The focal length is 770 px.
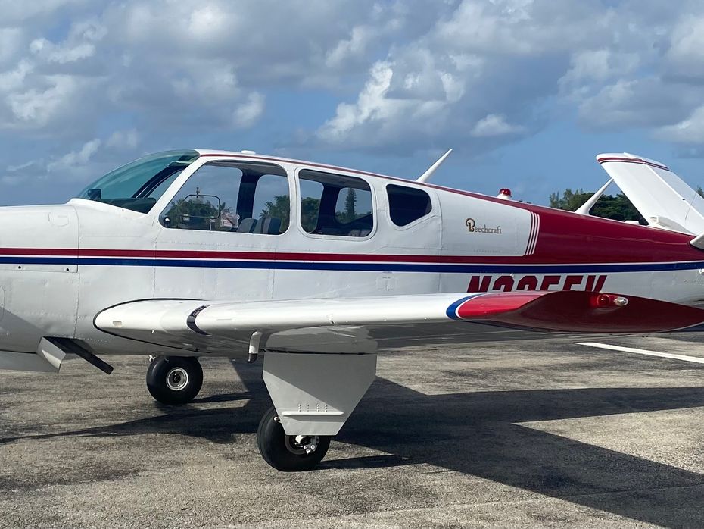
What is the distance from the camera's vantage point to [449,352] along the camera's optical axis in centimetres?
1226

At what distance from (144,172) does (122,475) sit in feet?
7.80

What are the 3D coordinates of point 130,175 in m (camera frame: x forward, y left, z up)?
(6.25, 1.79, 0.72)

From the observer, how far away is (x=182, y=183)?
6016 mm

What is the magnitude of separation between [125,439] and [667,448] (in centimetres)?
447

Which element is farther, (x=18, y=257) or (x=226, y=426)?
(x=226, y=426)

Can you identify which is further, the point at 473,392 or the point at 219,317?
the point at 473,392

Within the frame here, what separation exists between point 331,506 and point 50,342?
2513 millimetres

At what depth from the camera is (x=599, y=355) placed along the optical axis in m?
12.1

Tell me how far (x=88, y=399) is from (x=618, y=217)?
114 feet

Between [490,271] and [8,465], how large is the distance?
416 cm

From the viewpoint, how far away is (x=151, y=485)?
510 centimetres

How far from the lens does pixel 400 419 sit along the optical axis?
730 centimetres

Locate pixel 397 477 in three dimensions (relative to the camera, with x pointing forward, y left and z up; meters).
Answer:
(5.44, -0.32, -1.50)

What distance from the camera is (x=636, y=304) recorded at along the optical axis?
3.58 metres

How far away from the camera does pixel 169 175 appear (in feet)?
20.0

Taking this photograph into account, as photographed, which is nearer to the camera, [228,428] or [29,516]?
[29,516]

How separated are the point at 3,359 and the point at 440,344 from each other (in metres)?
3.28

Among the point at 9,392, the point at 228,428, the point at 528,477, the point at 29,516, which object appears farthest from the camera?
the point at 9,392

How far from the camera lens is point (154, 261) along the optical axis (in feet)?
19.1

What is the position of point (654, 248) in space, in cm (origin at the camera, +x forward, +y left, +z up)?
(758, -297, 15)

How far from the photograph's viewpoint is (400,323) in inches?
166

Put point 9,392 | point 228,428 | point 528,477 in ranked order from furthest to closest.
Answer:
point 9,392, point 228,428, point 528,477
